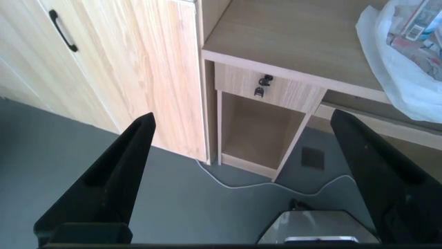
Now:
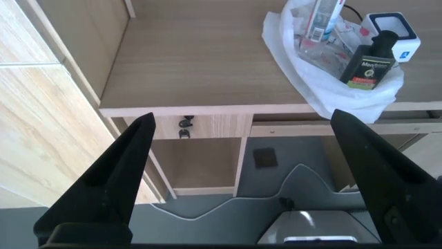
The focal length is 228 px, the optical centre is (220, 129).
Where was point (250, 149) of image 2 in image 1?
[301, 144]
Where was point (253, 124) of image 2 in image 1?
[322, 102]
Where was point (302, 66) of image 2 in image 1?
[389, 54]
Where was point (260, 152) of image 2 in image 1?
[309, 151]
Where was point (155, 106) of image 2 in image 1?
[245, 59]
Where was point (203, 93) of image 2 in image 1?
[288, 59]
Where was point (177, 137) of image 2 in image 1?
[252, 94]
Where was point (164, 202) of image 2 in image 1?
[209, 164]
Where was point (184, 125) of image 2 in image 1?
[262, 83]
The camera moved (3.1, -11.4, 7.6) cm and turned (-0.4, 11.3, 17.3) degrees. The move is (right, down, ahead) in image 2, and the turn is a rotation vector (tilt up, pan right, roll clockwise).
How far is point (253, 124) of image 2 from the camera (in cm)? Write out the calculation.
Same point in image 1: (322, 102)
Lens distortion: small
With the camera's turn undone = (322, 102) rotated by (0.4, -11.3, -17.3) degrees = (261, 81)
Shift in y = 81 − 124 = -43 px
Pixels from centre = 81 − 129 = -48 px
Depth = (focal length × move down − pixels from centre × move ahead) / shift = (228 × (-11.4) − (-48) × 7.6) / (-43) = (-2599.2 − (-364.8)) / (-43) = -2234.4 / (-43) = 52.0 cm
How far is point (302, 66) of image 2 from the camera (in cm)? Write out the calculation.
Same point in image 1: (389, 54)
Lens distortion: small
With the camera's turn undone = (389, 54) rotated by (0.4, -11.3, -17.3) degrees = (303, 24)
Shift in y = 24 − 66 = -42 px
Pixels from centre = 24 − 129 = -105 px
Depth = (focal length × move down − pixels from centre × move ahead) / shift = (228 × (-11.4) − (-105) × 7.6) / (-42) = (-2599.2 − (-798)) / (-42) = -1801.2 / (-42) = 42.9 cm
